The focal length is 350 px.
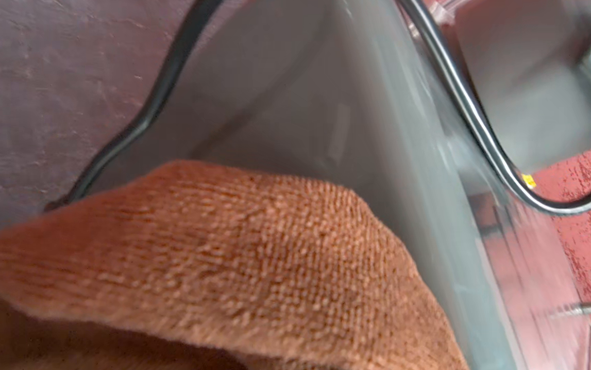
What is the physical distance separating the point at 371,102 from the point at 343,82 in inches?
0.41

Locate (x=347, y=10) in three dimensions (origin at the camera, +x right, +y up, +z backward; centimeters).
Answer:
(1.6, 4.7, -9.9)

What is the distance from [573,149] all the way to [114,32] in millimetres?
386

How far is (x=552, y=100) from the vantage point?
107 mm

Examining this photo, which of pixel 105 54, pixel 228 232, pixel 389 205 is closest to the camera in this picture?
pixel 228 232

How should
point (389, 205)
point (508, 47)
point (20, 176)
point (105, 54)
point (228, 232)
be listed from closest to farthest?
point (228, 232) < point (389, 205) < point (508, 47) < point (20, 176) < point (105, 54)

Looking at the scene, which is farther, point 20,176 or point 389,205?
point 20,176

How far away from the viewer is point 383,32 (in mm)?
99

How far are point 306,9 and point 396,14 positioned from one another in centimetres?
2.8

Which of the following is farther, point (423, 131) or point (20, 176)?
point (20, 176)

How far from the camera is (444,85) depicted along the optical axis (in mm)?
112

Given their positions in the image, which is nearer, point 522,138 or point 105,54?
point 522,138

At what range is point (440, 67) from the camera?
0.357ft

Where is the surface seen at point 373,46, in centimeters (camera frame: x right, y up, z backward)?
(2.3, 3.7, -9.7)

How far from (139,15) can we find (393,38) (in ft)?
1.188

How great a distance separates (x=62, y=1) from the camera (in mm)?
340

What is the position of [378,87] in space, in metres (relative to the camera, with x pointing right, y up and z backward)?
(0.024, 0.026, -0.094)

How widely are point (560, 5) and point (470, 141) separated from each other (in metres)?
0.051

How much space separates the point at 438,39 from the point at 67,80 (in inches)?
12.42

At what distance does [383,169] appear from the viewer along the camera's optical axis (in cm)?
9.2

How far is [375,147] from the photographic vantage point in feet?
0.306

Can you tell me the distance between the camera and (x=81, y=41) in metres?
0.339

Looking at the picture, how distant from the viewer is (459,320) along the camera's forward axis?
81mm
